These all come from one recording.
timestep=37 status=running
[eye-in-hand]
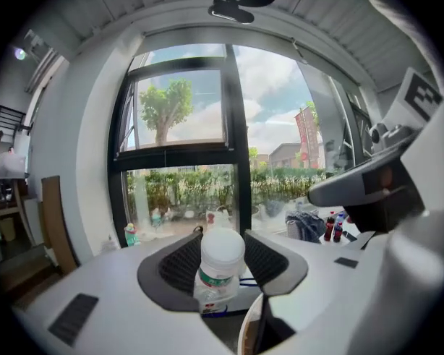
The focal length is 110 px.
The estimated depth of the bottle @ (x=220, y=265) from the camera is 8 centimetres.
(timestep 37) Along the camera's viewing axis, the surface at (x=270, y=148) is 74 centimetres out.
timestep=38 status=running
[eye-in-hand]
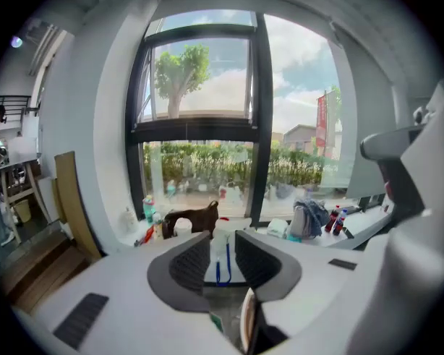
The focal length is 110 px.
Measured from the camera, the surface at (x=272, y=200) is 89 centimetres away.
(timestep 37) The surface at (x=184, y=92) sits 68 centimetres from the camera.
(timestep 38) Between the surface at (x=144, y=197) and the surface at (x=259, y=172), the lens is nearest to the surface at (x=259, y=172).
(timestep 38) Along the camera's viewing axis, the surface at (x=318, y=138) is 67 centimetres out.
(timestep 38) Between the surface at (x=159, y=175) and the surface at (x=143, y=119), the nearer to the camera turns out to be the surface at (x=143, y=119).
